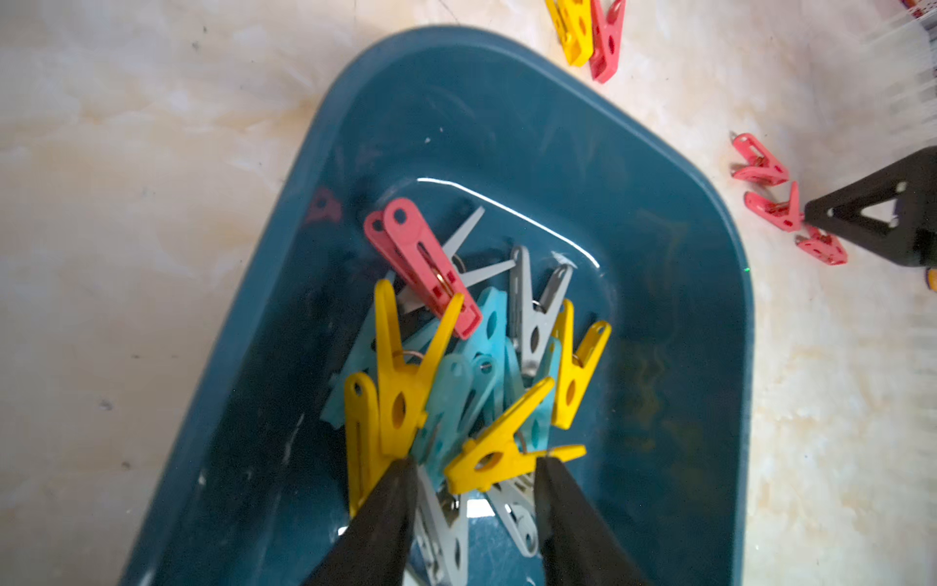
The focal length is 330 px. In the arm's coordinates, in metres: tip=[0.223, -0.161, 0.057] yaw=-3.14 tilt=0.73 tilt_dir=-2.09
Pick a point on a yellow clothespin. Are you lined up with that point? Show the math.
Yellow clothespin: at (487, 456)
Spot straight below the gripper: (447, 452)
Error right in the picture ≈ 0.015 m
Error up in the picture ≈ -0.003 m
Picture right, in the arm's axes = (cos(yaw), sin(yaw)) = (cos(-3.14), sin(-3.14)) = (-1.000, -0.002)
Picture up, in the arm's axes = (-sin(yaw), cos(yaw)) = (0.002, -1.000)
Move = error right × picture right + error up × picture up = 0.015 × (-1.000, -0.002) + (-0.003) × (0.002, -1.000) = (-0.015, 0.003) m
New position = tip + move = (0.223, -0.161) + (-0.015, 0.003) = (0.208, -0.158) m
Distance to move = √((-0.015)² + 0.003²) = 0.015 m
Lined up (within 0.02 m)? 0.015 < 0.02, so yes
